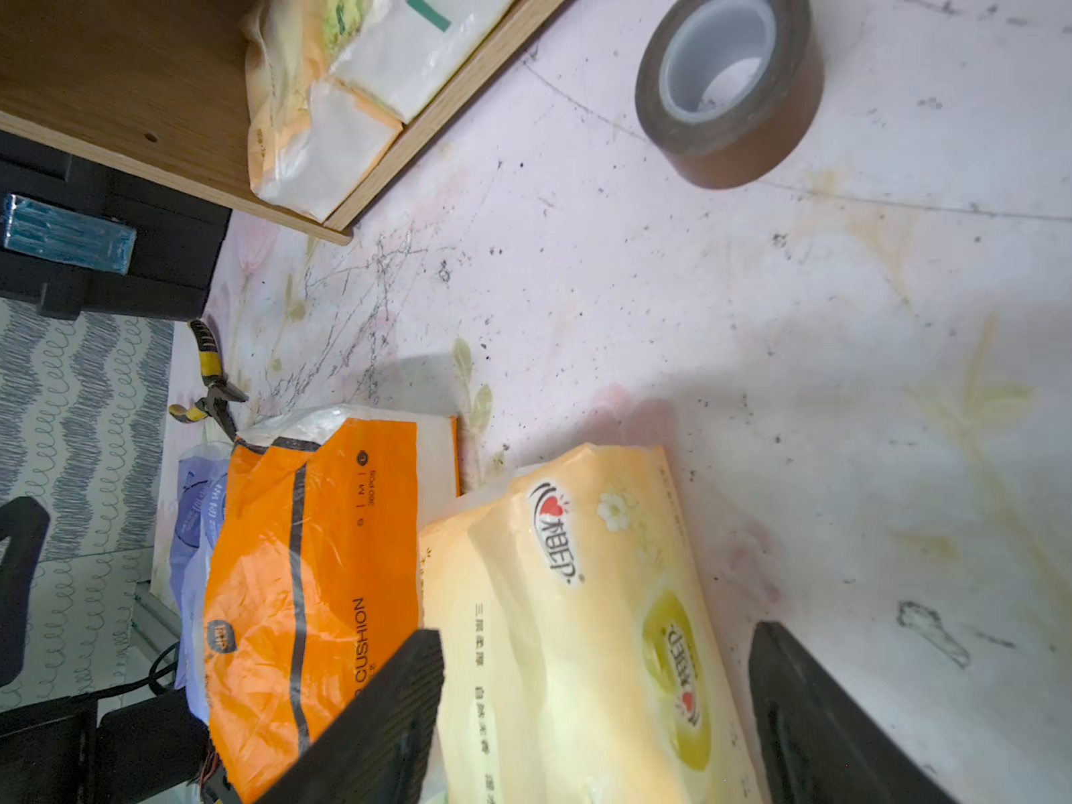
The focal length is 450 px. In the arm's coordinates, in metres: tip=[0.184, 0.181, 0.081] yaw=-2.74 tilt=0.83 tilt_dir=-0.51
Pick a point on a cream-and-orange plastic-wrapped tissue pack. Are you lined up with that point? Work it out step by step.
Cream-and-orange plastic-wrapped tissue pack: at (587, 710)
Spot straight below the gripper: (666, 609)
Offset right in the picture: about -0.015 m
Offset up in the picture: about -0.022 m
Picture right, in the arm's axes = (cos(yaw), sin(yaw)) = (cos(-2.74), sin(-2.74)) = (-0.920, -0.391)
Picture up, in the arm's axes = (-sin(yaw), cos(yaw)) = (0.391, -0.920)
Move = offset right * picture right + offset up * picture up = -0.015 * (-0.920, -0.391) + (-0.022) * (0.391, -0.920) = (0.005, 0.026) m
New position = tip + move = (0.184, 0.181) + (0.005, 0.026) = (0.189, 0.207) m
Length of the move = sqrt(0.005^2 + 0.026^2) = 0.026 m
Lined up (within 0.02 m)? 0.026 >= 0.02, so no
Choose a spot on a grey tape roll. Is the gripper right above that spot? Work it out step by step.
Grey tape roll: at (725, 143)
Spot straight below the gripper: (666, 609)
Offset right in the picture: about 0.019 m
Offset up in the picture: about 0.128 m
Picture right, in the arm's axes = (cos(yaw), sin(yaw)) = (cos(-2.74), sin(-2.74)) = (-0.920, -0.391)
Picture up, in the arm's axes = (-sin(yaw), cos(yaw)) = (0.391, -0.920)
Move = offset right * picture right + offset up * picture up = 0.019 * (-0.920, -0.391) + 0.128 * (0.391, -0.920) = (0.033, -0.125) m
New position = tip + move = (0.184, 0.181) + (0.033, -0.125) = (0.217, 0.056) m
Length of the move = sqrt(0.033^2 + (-0.125)^2) = 0.129 m
Lined up (within 0.02 m)? 0.129 >= 0.02, so no
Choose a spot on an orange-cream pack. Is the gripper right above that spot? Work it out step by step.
Orange-cream pack: at (341, 478)
Spot straight below the gripper: (666, 609)
Offset right in the picture: about -0.131 m
Offset up in the picture: about 0.032 m
Picture right, in the arm's axes = (cos(yaw), sin(yaw)) = (cos(-2.74), sin(-2.74)) = (-0.920, -0.391)
Picture up, in the arm's axes = (-sin(yaw), cos(yaw)) = (0.391, -0.920)
Move = offset right * picture right + offset up * picture up = -0.131 * (-0.920, -0.391) + 0.032 * (0.391, -0.920) = (0.133, 0.022) m
New position = tip + move = (0.184, 0.181) + (0.133, 0.022) = (0.317, 0.203) m
Length of the move = sqrt(0.133^2 + 0.022^2) = 0.135 m
Lined up (within 0.02 m)? 0.135 >= 0.02, so no
